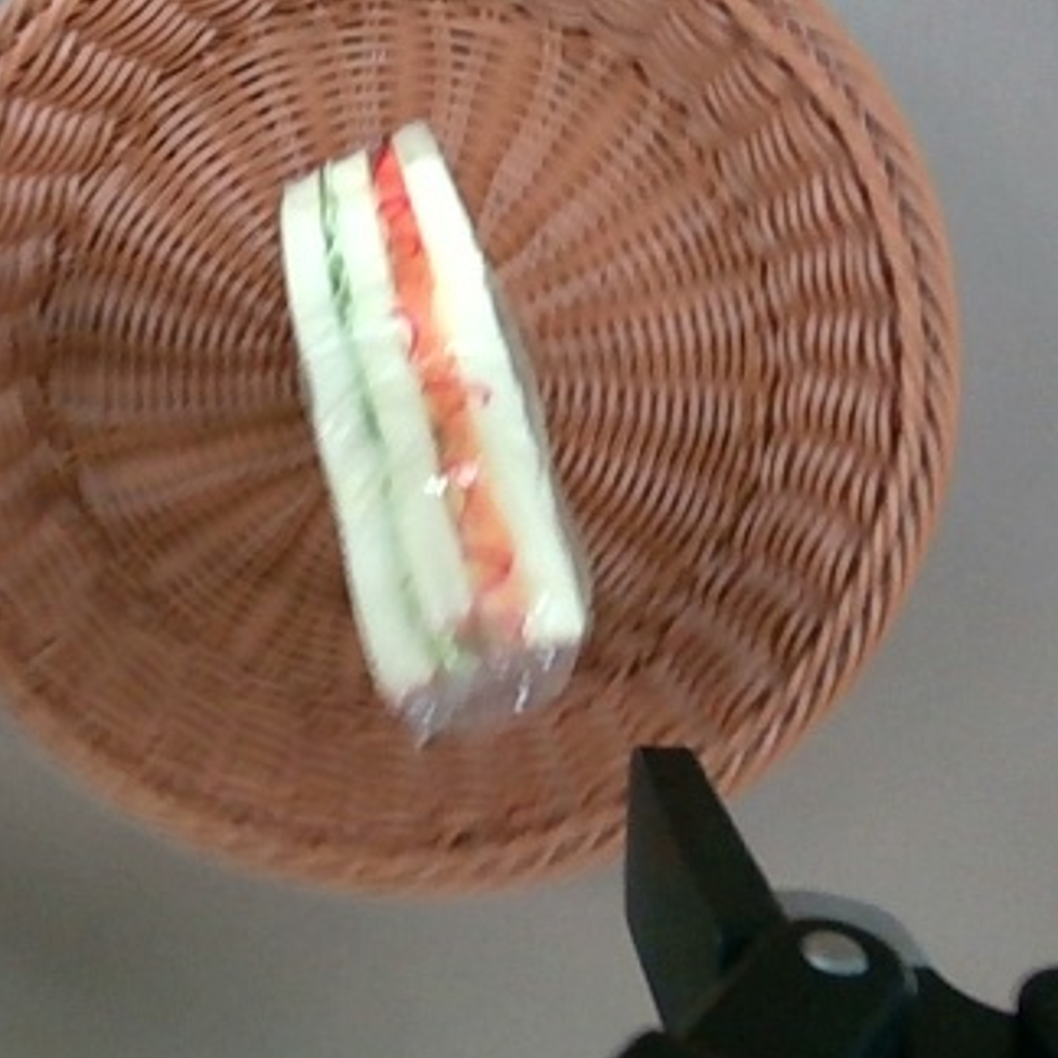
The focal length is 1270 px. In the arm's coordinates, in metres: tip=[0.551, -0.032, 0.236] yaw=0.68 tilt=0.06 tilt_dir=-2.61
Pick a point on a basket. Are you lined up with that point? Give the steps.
Basket: at (684, 161)
Where the gripper would land: (340, 496)
Error right in the image ~ 0.094 m
Error up in the image ~ 0.076 m
Image right, in the arm's axes = (cos(yaw), sin(yaw)) = (cos(0.68), sin(0.68)) = (0.778, 0.629)
Image up, in the arm's axes = (-sin(yaw), cos(yaw)) = (-0.629, 0.778)
Move = error right * image right + error up * image up = 0.094 * (0.778, 0.629) + 0.076 * (-0.629, 0.778) = (0.025, 0.118) m
Target = tip + move = (0.551, -0.032) + (0.025, 0.118) = (0.576, 0.086) m
Distance to move = sqrt(0.025**2 + 0.118**2) = 0.121 m
Lined up (within 0.02 m)? 0.121 >= 0.02, so no
